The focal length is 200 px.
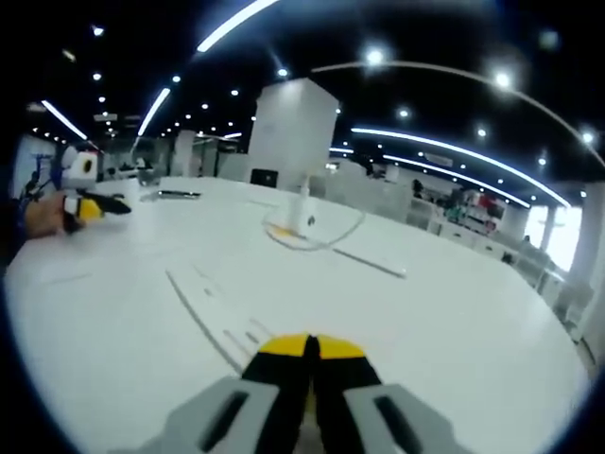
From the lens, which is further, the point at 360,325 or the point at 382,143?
the point at 382,143

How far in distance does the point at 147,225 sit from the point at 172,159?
239.66 inches

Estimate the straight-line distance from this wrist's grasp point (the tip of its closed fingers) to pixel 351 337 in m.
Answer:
0.028

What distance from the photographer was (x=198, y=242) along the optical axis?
24.5cm

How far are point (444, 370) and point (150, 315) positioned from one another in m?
0.224

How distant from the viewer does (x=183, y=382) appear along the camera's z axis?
0.070 m

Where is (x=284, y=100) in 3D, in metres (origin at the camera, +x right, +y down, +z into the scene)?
(-0.387, -2.167, 2.479)

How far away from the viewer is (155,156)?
4.005m

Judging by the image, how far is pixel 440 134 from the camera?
3213mm

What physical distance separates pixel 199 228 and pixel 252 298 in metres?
0.205

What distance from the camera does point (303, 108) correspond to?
2445 millimetres

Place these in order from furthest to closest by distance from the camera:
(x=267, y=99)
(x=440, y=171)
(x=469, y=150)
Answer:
(x=440, y=171), (x=469, y=150), (x=267, y=99)

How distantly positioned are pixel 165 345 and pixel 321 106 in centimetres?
344.3

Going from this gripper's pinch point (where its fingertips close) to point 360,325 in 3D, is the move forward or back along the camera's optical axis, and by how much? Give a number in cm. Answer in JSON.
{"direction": "forward", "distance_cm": 2.4}

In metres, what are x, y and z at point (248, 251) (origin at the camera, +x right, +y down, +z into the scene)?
(-0.080, 0.012, 0.253)

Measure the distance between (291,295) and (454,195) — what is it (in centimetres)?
520.5

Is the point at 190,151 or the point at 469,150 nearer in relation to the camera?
the point at 469,150

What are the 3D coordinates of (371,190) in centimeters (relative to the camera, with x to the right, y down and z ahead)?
(32.3, -26.9, 98.6)

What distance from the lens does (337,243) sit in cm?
35.4

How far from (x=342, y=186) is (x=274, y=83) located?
2855 mm

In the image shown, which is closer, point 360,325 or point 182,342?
point 182,342

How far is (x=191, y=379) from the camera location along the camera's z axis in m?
0.074

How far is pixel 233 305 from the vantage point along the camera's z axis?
145mm

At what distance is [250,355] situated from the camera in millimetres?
104

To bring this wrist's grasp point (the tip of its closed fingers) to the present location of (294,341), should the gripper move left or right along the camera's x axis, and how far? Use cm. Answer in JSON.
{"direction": "left", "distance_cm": 1.9}

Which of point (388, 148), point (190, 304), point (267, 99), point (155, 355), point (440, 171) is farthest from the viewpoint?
point (388, 148)

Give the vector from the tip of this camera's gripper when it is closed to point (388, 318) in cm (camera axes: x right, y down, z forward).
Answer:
(6.2, 1.5, 3.8)
